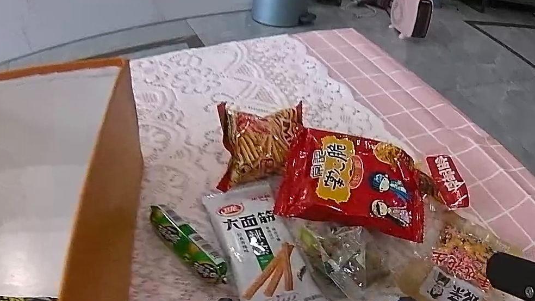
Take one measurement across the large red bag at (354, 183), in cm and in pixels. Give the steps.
Actual size ≈ 12.4 cm
Edge pixels: (284, 169), (423, 197)
Apparent size = √((423 - 284)² + (197 - 169)²) = 142 px
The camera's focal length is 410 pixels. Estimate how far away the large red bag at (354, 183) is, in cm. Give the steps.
Distance = focal length · actual size / apparent size = 410 · 12.4 / 142 = 35.8 cm
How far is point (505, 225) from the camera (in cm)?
40.2
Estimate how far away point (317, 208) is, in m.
0.32
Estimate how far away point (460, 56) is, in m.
1.73
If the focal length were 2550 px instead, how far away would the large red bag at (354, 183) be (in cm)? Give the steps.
Distance = focal length · actual size / apparent size = 2550 · 12.4 / 142 = 222.7 cm
